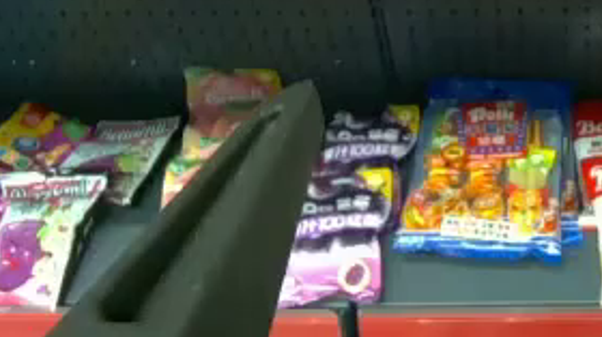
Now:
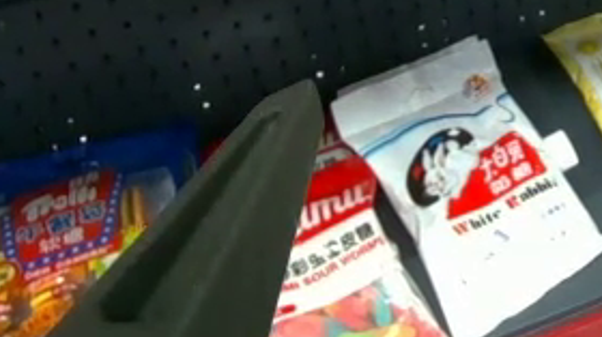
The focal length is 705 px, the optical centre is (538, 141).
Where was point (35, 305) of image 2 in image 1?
[474, 177]
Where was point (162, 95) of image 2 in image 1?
[563, 61]
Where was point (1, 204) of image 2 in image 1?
[455, 105]
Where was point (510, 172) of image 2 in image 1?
out of view
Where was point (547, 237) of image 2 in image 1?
out of view
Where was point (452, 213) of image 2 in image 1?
out of view
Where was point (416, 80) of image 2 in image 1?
out of view
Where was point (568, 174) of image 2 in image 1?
out of view
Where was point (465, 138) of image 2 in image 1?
out of view
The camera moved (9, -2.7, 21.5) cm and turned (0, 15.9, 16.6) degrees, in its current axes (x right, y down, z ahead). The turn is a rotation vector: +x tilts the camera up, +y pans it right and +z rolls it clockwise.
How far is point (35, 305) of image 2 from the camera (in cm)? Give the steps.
Match in image 1: (474, 177)
Lens distortion: small
With the camera's turn undone = (474, 177) rotated by (0, -15.9, -16.6) degrees = (283, 227)
Shift in x = 283 - 35 = 248 px
Pixels from centre = 283 - 538 = -255 px
Depth = (focal length * move right - pixels from centre * move ahead) / shift = (705 * 9 - (-255) * 21.5) / 248 = (6345 - (-5482.5)) / 248 = 11827.5 / 248 = 47.7 cm
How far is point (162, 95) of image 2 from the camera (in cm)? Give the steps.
Match in image 1: (563, 61)
Lens distortion: small
With the camera's turn undone = (563, 61) rotated by (0, -15.9, -16.6) degrees = (342, 83)
Shift in x = 342 - 162 = 180 px
Pixels from centre = 342 - 538 = -196 px
Depth = (focal length * move right - pixels from centre * move ahead) / shift = (705 * 9 - (-196) * 21.5) / 180 = (6345 - (-4214)) / 180 = 10559 / 180 = 58.7 cm
